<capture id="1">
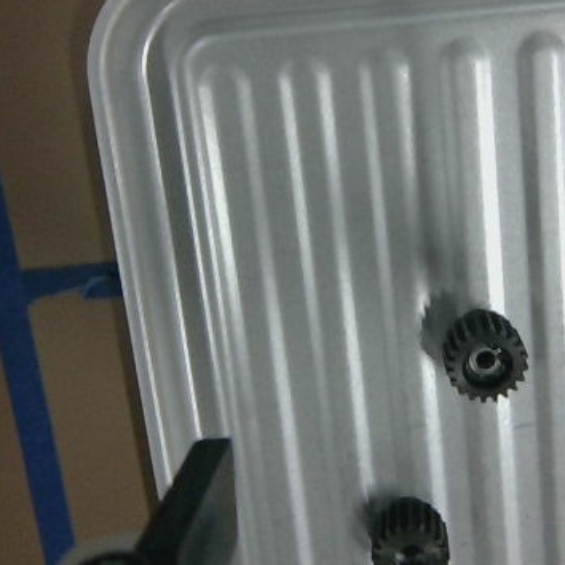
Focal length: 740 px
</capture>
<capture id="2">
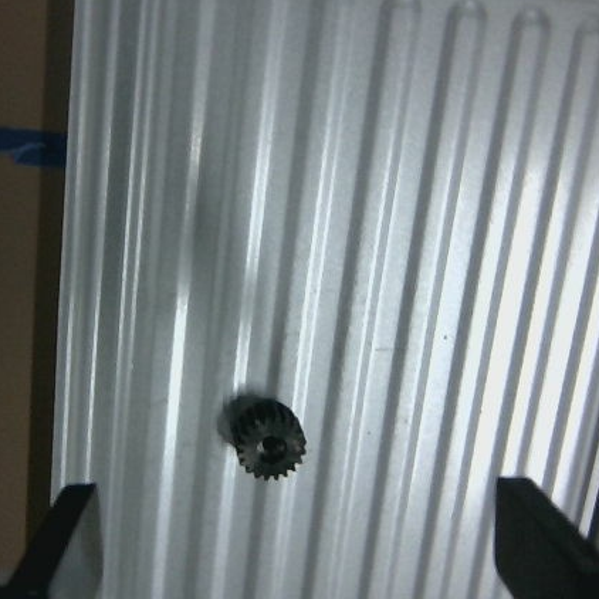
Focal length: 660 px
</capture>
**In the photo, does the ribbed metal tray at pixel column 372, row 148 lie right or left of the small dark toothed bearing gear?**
Right.

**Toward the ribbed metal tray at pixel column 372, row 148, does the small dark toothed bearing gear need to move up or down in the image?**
Up.

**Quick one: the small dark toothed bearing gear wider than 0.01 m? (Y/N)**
Y.

